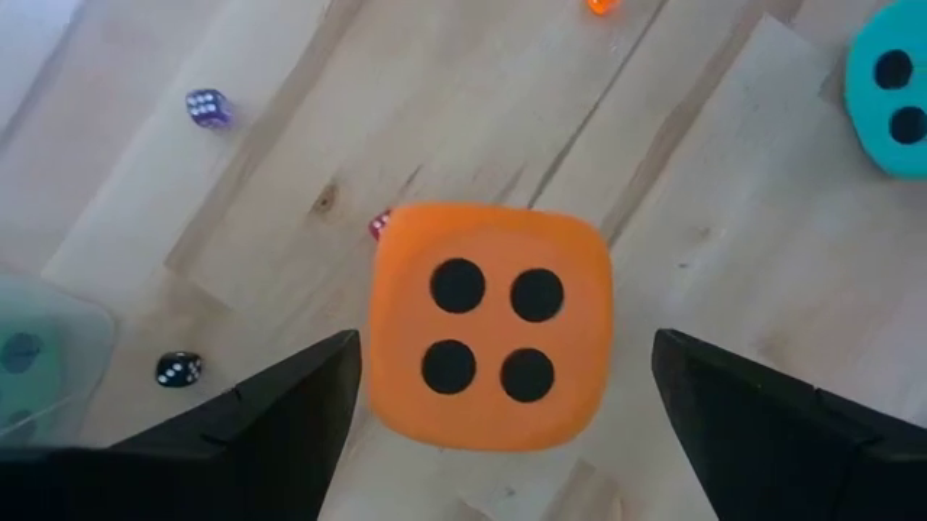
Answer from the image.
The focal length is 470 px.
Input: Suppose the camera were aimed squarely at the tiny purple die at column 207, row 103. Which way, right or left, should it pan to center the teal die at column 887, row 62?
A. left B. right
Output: B.
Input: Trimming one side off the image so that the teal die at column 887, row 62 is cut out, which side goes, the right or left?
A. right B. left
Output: A.
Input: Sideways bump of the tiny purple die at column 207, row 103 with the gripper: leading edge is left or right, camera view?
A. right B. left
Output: B.
